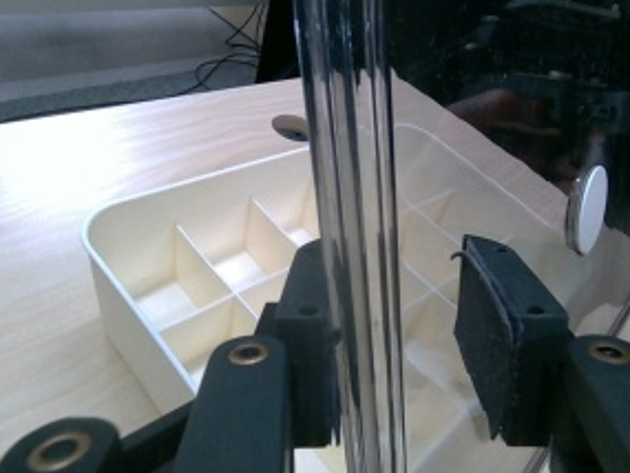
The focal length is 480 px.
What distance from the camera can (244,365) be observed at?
70 mm

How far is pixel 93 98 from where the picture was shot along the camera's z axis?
5.075 ft

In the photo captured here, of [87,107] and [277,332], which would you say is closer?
[277,332]

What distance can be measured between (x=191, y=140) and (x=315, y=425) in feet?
1.319

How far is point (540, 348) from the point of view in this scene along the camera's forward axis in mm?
72

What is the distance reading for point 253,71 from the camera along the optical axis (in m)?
1.925

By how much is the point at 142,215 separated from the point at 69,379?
97 mm

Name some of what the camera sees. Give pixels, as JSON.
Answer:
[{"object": "tray", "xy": [124, 268]}]

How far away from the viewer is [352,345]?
0.081 meters

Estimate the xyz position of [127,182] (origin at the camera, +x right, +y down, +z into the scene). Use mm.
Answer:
(-145, -42, 387)

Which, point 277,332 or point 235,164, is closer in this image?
point 277,332

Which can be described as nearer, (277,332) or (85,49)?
(277,332)

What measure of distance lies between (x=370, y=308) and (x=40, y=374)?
252 millimetres

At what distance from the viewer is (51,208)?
1.148 ft

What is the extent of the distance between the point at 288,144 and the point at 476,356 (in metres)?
0.417

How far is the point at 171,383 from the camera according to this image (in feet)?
0.742

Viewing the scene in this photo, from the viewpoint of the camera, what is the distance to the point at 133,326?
235mm

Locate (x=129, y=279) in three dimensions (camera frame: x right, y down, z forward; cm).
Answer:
(-11.3, 2.7, 30.4)
